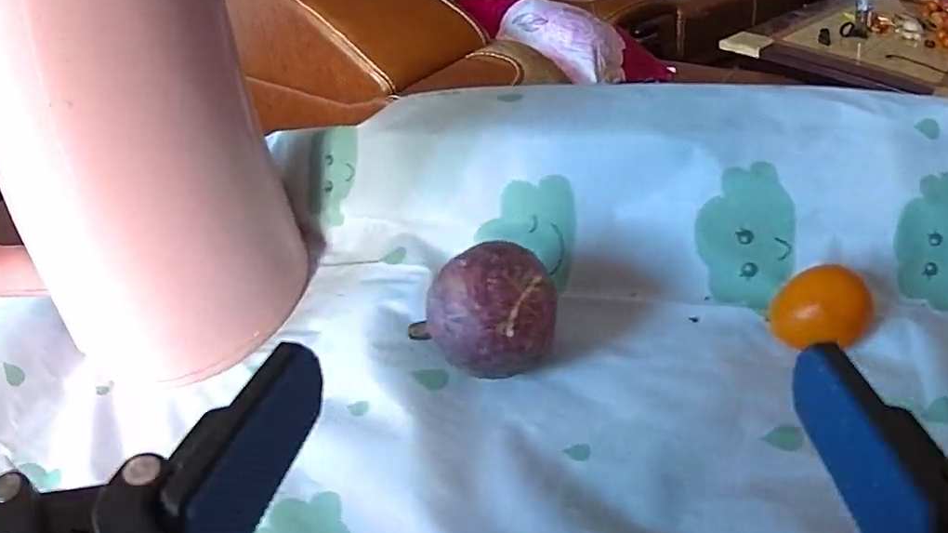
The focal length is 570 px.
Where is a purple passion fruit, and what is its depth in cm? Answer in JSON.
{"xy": [491, 308], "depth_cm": 18.3}
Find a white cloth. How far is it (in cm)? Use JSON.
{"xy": [620, 477], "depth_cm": 16.5}
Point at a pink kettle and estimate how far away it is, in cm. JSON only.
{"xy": [108, 127], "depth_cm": 15.7}
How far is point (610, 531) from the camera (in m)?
0.146
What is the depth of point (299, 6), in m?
1.015
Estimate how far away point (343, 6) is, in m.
1.020
